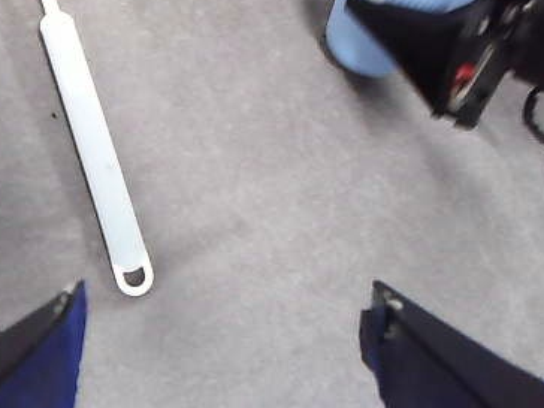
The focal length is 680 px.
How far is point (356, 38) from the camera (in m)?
0.425
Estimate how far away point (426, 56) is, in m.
0.373
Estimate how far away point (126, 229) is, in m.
0.353
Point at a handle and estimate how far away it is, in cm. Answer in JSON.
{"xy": [132, 266], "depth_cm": 35.0}
